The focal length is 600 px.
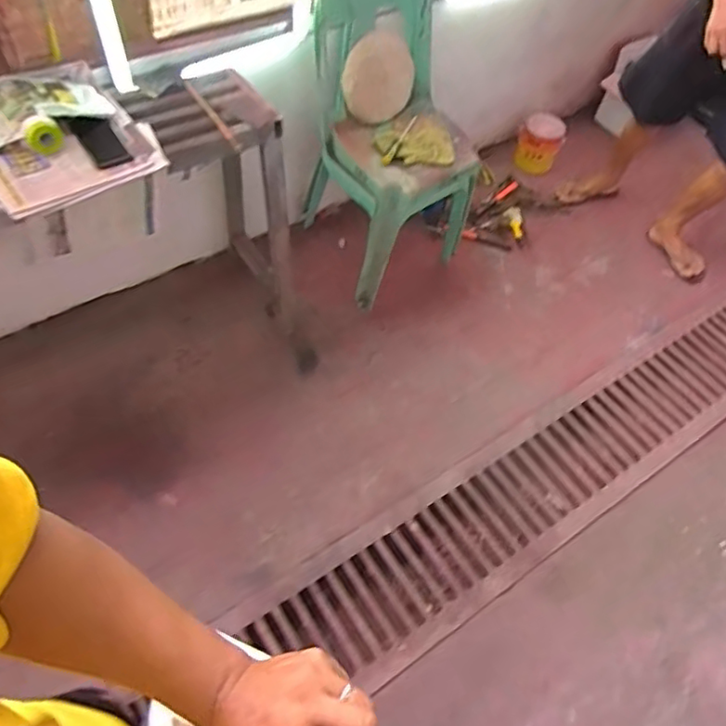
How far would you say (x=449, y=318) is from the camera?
1992 mm

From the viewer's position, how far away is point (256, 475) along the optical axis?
1637 millimetres

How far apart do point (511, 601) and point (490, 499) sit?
1.039 feet

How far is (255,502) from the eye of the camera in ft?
5.209

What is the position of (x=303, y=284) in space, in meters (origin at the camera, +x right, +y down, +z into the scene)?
(-0.207, -0.271, 2.081)

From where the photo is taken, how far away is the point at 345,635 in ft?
4.763

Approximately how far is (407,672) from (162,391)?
1026 mm

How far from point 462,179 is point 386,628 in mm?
1242

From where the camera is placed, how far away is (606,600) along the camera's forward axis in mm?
1509

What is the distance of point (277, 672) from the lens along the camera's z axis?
44.6cm

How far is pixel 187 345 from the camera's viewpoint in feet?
6.140

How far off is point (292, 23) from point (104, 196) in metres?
0.746

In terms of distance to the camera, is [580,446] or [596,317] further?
[596,317]

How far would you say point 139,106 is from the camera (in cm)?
139.3

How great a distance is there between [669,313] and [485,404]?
79.0 centimetres

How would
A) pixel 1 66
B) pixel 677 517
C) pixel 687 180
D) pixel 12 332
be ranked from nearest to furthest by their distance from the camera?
pixel 1 66 < pixel 677 517 < pixel 12 332 < pixel 687 180

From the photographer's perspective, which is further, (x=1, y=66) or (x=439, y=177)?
(x=439, y=177)

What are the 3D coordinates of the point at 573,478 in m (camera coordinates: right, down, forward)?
(0.603, 0.332, 1.731)

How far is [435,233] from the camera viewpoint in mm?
2251

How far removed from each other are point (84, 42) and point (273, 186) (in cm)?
54.3

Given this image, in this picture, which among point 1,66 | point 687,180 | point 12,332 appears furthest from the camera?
point 687,180

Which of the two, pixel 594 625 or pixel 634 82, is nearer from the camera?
pixel 594 625

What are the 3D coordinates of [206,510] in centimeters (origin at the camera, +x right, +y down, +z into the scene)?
(-41.2, 38.7, 157.8)
